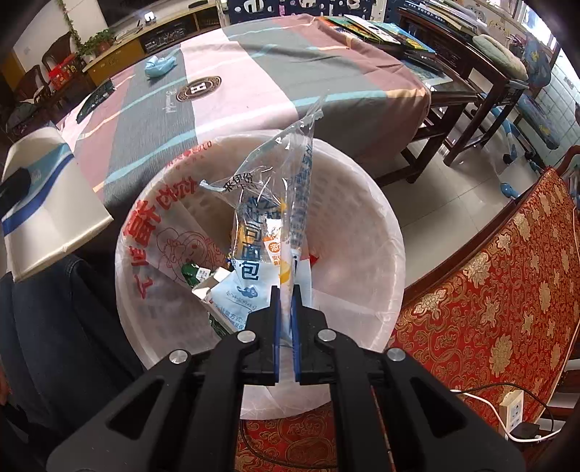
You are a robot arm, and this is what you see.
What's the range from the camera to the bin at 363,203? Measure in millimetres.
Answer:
About 211 millimetres
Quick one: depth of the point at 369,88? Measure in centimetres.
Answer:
About 27.7 centimetres
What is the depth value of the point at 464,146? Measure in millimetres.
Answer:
About 668 millimetres
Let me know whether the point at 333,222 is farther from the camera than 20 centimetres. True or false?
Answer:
True
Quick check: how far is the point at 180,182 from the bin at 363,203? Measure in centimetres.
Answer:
About 20.4 centimetres
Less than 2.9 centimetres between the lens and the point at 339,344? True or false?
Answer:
False
